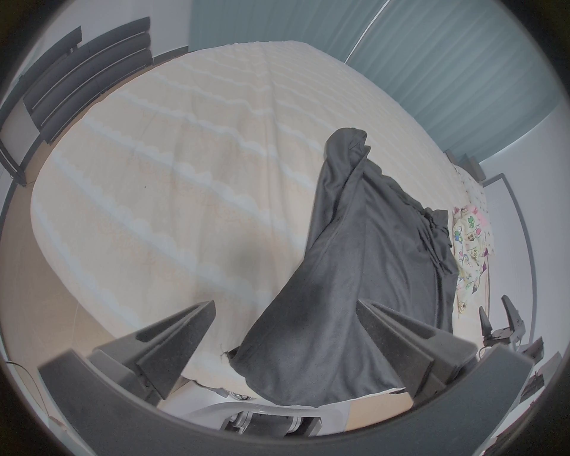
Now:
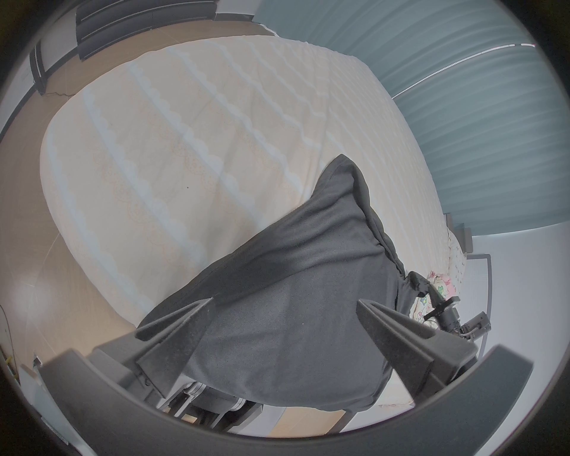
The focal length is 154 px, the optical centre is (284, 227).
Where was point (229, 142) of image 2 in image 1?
[176, 138]
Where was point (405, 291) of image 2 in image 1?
[435, 233]
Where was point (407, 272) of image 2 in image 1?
[432, 212]
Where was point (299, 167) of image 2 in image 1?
[255, 134]
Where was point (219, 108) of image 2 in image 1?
[163, 117]
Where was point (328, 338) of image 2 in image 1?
hidden
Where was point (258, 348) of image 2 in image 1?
[268, 344]
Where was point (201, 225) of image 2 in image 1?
[162, 215]
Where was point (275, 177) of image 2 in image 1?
[230, 150]
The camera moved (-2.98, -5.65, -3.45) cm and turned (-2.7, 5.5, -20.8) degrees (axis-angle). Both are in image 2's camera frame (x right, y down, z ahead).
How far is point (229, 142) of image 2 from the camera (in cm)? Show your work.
In image 1: (176, 138)
Lens distortion: too large to triangulate
Depth ≈ 16.8 cm
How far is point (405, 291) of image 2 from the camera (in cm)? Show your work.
In image 1: (435, 233)
Lens distortion: too large to triangulate
Depth ≈ 34.3 cm
